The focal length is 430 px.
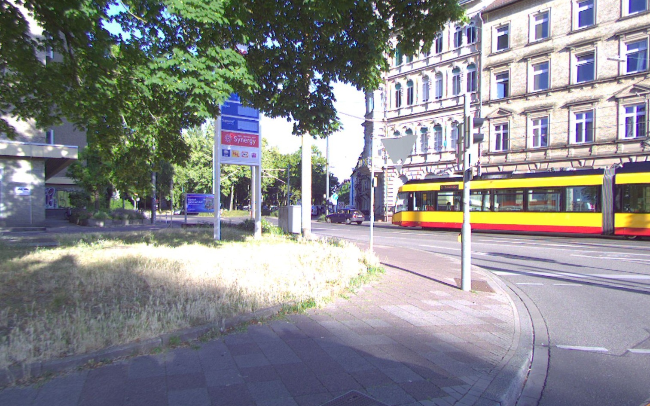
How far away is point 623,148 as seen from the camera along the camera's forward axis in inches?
1085

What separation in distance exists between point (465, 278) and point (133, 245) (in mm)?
8383

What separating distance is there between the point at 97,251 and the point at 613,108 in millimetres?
30319

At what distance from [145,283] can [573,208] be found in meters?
21.9

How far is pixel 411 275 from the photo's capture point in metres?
8.82

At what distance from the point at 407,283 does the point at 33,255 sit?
310 inches

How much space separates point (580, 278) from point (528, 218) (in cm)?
1522

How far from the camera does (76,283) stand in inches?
229

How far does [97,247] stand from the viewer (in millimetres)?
10694

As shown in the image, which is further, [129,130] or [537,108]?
[537,108]

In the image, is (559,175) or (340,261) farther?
(559,175)

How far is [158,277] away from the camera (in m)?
6.53

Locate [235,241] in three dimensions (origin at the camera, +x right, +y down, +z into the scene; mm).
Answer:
(-2834, 1154, 13200)

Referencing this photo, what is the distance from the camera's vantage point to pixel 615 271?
10.3 m

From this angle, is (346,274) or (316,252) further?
(316,252)

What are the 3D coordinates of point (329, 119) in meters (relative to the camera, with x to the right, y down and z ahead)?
(0.06, -1.40, 7.52)

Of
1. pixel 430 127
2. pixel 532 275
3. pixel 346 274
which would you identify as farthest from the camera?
pixel 430 127

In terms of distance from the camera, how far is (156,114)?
9.14m

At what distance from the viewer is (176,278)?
649 centimetres

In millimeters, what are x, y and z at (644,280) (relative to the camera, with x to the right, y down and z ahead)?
(6435, 1522, 9166)

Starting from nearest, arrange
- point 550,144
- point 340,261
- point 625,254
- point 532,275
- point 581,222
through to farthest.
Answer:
point 340,261 < point 532,275 < point 625,254 < point 581,222 < point 550,144

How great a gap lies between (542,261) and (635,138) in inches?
802

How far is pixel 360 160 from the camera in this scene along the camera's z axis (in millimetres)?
42335
